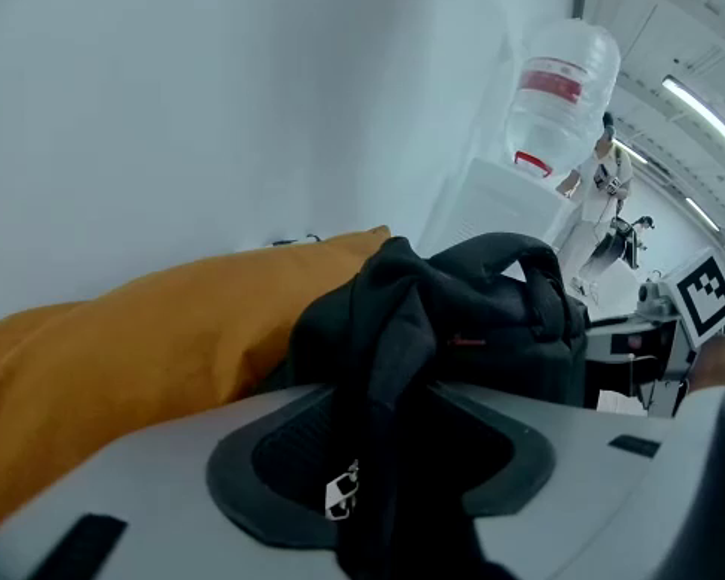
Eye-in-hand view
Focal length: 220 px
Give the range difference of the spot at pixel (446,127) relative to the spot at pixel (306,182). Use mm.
169mm

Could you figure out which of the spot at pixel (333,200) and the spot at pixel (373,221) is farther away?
The spot at pixel (373,221)

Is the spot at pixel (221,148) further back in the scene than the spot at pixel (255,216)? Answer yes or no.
No

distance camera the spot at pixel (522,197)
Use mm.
462mm

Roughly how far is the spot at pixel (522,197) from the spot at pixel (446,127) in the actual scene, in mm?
265mm

